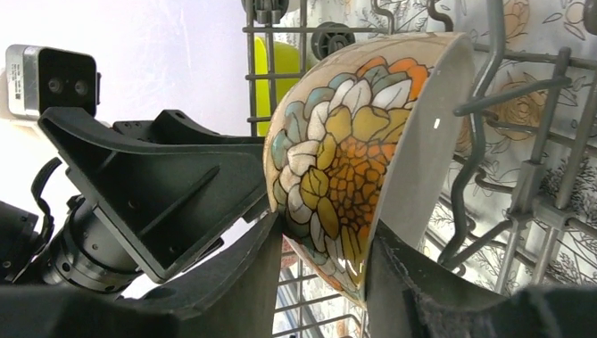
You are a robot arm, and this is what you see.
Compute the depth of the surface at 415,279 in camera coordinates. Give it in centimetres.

Approximately 7.9 centimetres.

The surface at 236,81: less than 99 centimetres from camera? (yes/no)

Yes.

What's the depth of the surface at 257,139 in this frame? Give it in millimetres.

Approximately 231 millimetres.

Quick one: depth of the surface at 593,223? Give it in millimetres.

Approximately 137 millimetres.

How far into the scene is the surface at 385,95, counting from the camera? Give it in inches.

Approximately 4.7 inches.

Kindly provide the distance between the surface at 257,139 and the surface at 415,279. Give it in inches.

Approximately 6.5 inches.

